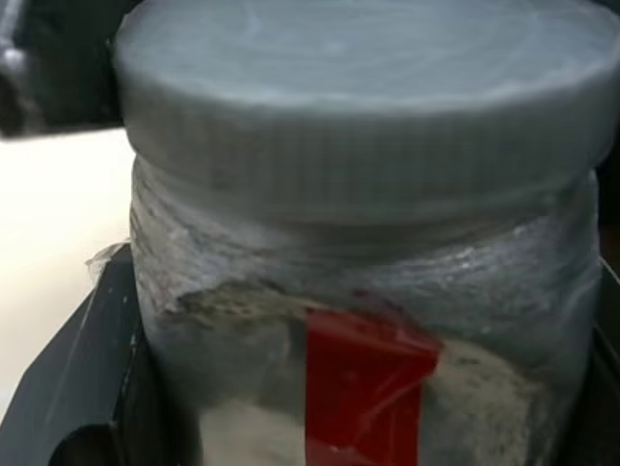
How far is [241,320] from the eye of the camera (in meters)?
0.06

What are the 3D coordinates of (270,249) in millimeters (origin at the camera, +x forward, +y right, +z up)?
(54, -3, -1)

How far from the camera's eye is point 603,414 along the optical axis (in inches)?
2.55

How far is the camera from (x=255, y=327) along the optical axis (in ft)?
0.19

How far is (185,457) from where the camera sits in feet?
0.24

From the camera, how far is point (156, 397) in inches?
2.68

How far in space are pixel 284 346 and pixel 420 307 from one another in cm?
1.3

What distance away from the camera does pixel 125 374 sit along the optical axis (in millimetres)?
61

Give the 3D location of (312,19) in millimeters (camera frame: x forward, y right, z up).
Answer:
(59, 0, 21)

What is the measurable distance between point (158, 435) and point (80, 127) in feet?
0.12

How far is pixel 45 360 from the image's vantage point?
0.06 m

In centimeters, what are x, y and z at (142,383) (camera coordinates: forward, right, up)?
(6.5, -1.8, -1.6)

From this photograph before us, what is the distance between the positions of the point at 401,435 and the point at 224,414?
1.8cm

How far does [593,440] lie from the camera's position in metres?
0.07

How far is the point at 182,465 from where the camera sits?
0.245 feet
